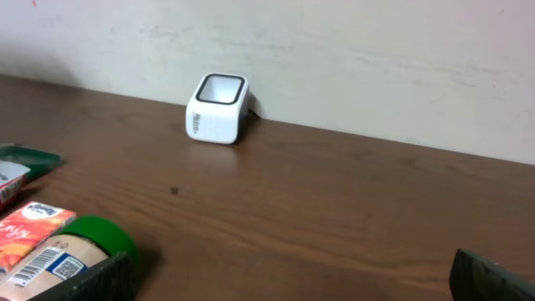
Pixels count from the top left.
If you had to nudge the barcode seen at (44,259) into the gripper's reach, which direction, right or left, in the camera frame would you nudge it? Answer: Right.
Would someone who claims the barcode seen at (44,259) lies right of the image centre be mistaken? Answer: Yes.
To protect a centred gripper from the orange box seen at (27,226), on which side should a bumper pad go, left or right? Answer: Left.
